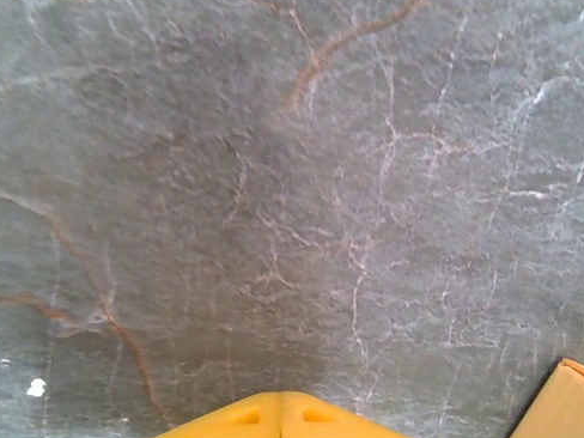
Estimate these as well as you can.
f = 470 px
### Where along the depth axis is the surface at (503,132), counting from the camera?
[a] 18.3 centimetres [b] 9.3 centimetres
[b]

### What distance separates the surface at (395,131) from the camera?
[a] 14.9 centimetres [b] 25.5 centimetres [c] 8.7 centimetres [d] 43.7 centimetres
[c]

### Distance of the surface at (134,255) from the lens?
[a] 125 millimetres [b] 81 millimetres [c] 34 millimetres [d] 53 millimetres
[b]

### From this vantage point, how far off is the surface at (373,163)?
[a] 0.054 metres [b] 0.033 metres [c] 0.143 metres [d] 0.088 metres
[d]

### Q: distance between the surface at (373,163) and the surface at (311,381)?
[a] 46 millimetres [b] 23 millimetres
[a]

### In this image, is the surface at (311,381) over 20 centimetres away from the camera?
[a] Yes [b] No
[b]

